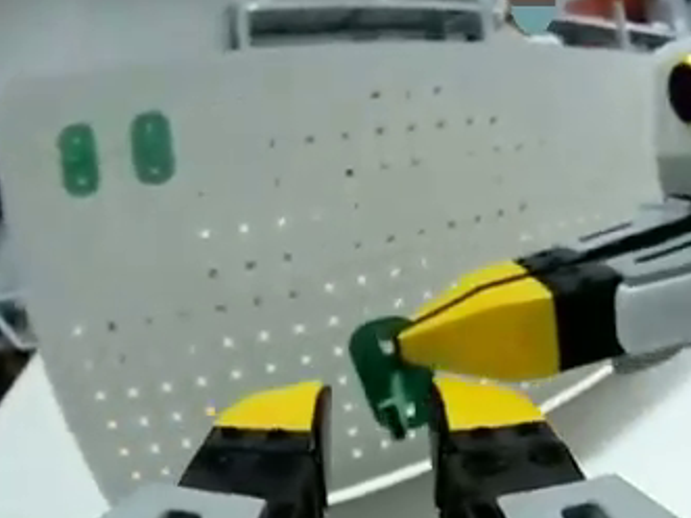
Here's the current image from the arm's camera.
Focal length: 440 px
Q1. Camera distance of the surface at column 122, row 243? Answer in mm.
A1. about 262 mm

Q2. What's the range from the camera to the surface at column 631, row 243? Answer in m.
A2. about 0.137 m

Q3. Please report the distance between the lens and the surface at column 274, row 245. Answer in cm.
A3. about 29.6 cm

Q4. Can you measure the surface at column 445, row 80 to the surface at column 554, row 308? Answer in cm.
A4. about 25.0 cm

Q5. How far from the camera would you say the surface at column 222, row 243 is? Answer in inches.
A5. about 11.2 in

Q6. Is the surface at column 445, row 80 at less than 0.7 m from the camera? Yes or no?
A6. yes

